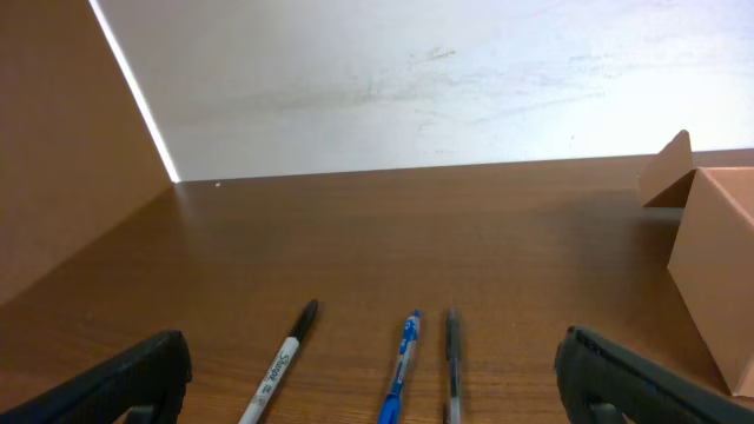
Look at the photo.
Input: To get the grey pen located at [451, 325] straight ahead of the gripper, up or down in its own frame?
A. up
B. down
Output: B.
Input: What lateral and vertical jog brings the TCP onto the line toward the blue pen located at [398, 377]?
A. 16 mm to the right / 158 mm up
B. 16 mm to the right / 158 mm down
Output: B.
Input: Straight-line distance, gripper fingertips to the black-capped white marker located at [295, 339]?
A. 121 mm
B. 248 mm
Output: B.
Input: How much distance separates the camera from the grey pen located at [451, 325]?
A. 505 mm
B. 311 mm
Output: B.
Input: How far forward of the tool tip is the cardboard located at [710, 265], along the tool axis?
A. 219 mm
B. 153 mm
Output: B.
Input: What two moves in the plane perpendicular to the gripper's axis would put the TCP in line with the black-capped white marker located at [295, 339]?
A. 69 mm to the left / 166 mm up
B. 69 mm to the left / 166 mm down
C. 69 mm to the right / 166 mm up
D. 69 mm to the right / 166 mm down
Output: B.
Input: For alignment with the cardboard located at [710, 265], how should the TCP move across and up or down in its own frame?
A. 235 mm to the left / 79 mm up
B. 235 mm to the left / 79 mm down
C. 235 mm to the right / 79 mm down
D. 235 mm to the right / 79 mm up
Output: C.
